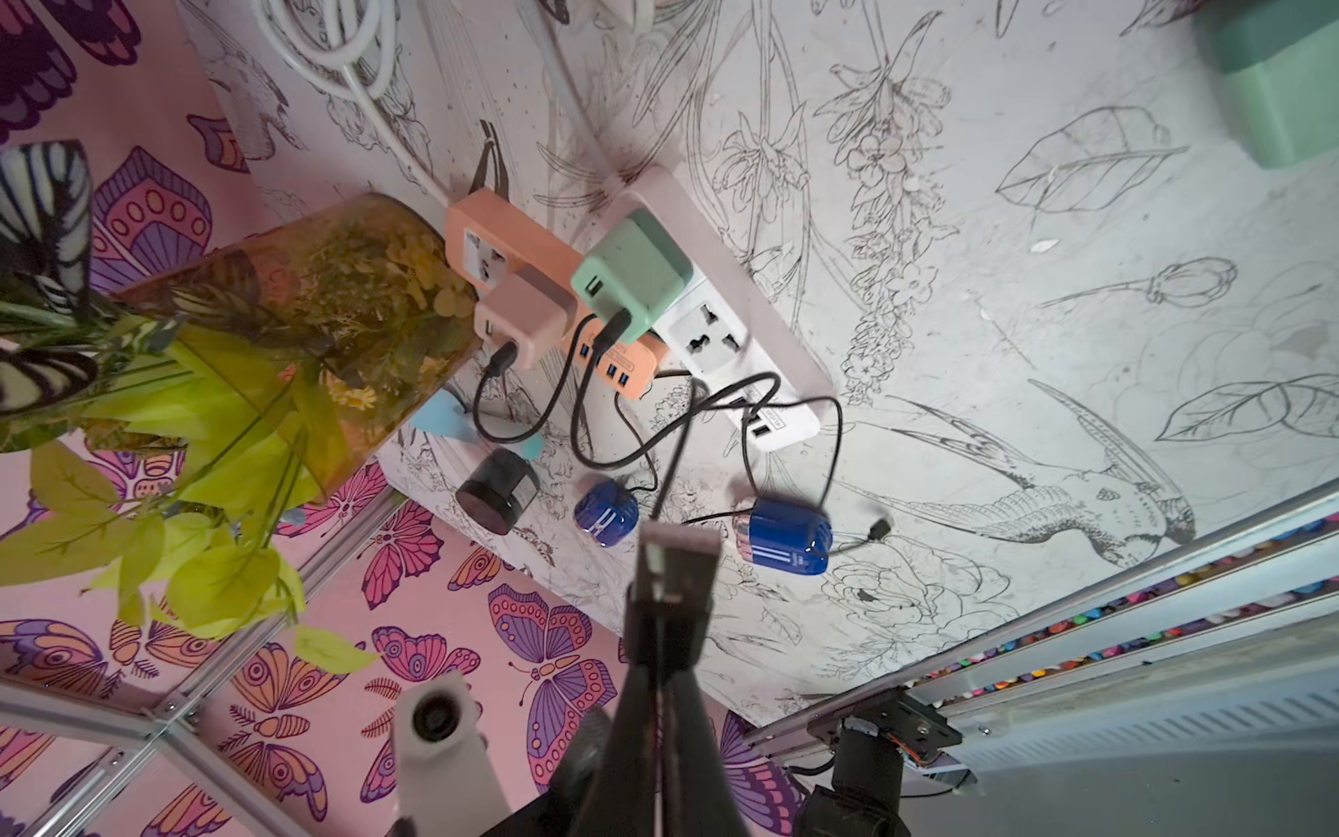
the green adapter located at (634,271) est. width - 5 centimeters
d(the white power strip located at (722,329), the green adapter located at (634,271)) - 6 centimeters
farther item, the white power strip located at (722,329) vs the green adapter located at (634,271) - The white power strip
